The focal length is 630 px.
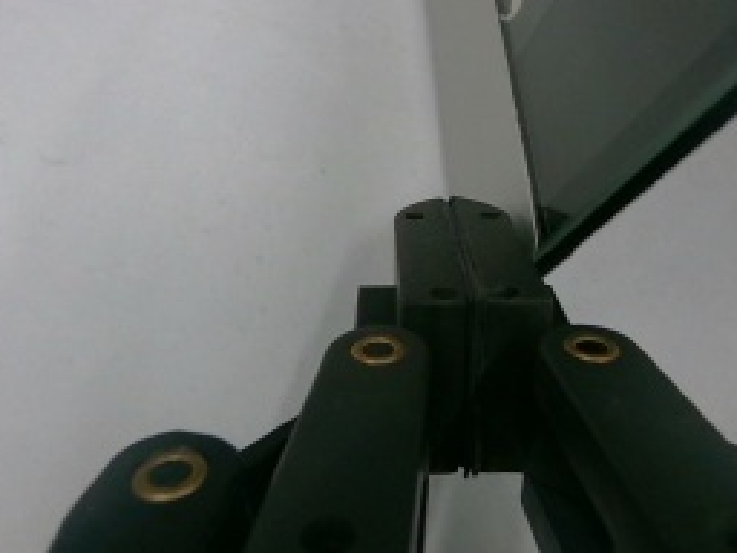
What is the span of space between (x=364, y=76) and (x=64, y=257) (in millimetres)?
72

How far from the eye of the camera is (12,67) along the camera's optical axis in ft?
0.46

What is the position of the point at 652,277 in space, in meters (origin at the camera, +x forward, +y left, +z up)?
(0.119, -0.055, 0.000)

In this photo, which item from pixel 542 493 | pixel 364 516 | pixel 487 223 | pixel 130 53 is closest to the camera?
pixel 364 516

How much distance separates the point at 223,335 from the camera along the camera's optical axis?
11.5 centimetres

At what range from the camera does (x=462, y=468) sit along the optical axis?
0.09m

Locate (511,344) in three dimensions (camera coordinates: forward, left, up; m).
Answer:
(0.079, -0.018, -0.009)

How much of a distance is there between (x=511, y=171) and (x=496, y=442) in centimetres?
5.7

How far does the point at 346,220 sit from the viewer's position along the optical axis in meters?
0.12

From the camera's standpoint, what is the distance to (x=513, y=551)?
0.10 metres

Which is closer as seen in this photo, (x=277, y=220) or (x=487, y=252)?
(x=487, y=252)

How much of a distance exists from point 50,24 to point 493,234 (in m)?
0.12

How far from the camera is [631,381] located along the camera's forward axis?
6.7 cm

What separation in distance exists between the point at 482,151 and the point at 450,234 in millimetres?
36

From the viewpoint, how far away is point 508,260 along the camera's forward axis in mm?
87

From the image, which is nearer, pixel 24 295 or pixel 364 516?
pixel 364 516

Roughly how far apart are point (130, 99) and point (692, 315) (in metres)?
0.12

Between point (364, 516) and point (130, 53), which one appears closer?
point (364, 516)

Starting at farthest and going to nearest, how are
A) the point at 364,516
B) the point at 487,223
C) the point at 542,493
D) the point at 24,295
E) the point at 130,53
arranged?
the point at 130,53 > the point at 24,295 > the point at 487,223 > the point at 542,493 > the point at 364,516

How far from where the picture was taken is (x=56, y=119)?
13.5 cm

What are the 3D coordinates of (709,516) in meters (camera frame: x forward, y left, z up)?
(0.049, -0.028, -0.020)

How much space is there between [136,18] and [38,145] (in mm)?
38

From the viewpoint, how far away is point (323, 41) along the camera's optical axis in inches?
5.62
